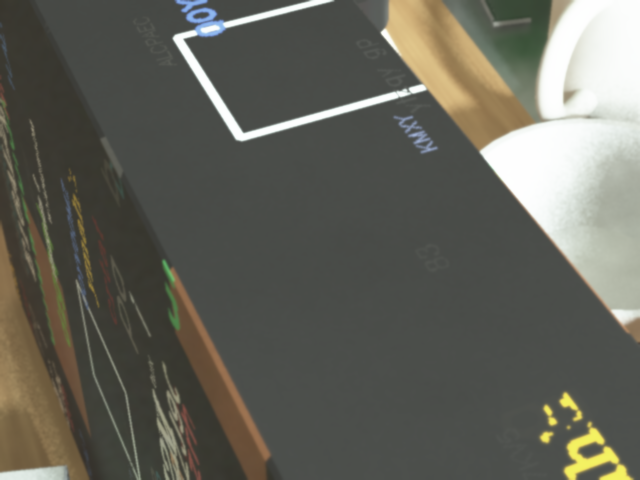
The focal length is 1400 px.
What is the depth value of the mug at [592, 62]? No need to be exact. ~54 centimetres
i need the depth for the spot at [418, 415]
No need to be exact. ~19 centimetres
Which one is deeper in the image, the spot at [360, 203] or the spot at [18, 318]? the spot at [18, 318]
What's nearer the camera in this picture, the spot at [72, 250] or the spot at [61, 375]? the spot at [72, 250]
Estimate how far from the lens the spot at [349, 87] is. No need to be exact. ~24 centimetres
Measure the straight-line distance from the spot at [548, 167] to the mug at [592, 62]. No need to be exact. ~5 centimetres
